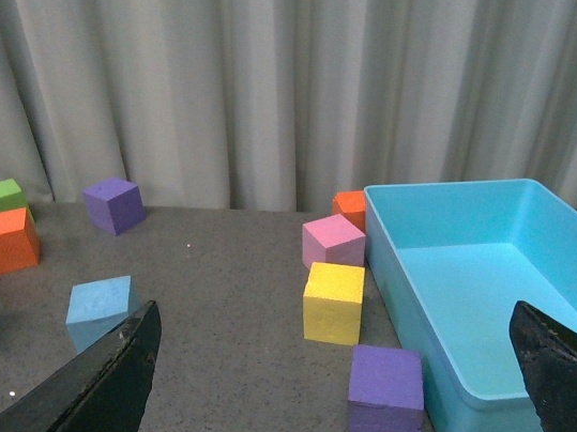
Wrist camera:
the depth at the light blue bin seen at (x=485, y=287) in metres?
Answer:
I'd estimate 0.525 m.
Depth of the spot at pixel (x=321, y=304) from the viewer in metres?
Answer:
0.427 m from the camera.
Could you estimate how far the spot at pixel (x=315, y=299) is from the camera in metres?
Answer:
It's roughly 0.427 m from the lens.
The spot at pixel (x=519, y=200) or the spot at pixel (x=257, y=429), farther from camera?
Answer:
The spot at pixel (x=519, y=200) is more distant.
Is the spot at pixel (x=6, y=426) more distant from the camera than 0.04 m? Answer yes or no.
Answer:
yes
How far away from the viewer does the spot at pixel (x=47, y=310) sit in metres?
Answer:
Close to 0.504 m.
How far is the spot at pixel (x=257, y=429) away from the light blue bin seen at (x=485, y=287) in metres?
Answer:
I get 0.328 m.
